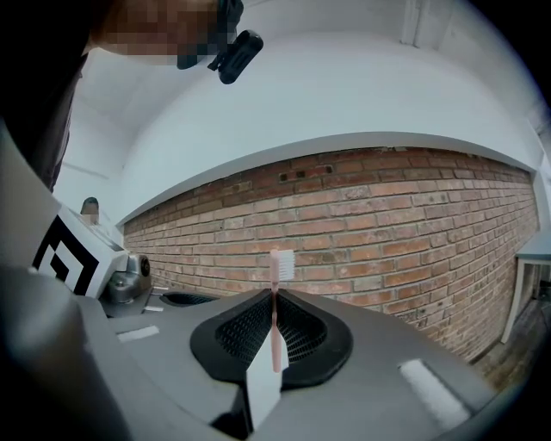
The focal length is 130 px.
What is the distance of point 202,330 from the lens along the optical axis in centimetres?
4.5

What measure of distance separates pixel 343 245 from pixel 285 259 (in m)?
0.41

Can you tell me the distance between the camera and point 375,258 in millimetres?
393

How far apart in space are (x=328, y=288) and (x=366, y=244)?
0.21m

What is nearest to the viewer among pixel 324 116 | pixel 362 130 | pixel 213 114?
pixel 362 130

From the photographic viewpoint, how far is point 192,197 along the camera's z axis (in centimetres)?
69.7

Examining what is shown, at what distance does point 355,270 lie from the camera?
1.346 ft

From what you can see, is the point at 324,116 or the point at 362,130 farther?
the point at 324,116

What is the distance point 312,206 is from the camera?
48.8 cm

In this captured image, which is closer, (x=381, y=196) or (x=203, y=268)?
(x=381, y=196)

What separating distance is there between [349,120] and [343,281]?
0.57 meters

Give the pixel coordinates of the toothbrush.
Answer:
(275, 334)

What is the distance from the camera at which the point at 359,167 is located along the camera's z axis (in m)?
0.45

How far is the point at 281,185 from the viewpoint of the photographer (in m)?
0.54

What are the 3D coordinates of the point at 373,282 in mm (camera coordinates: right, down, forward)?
(349, 218, 383)

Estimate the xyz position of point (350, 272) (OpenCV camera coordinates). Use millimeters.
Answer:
(266, 182, 414)

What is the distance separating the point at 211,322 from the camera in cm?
5.2

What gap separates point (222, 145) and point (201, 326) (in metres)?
0.60
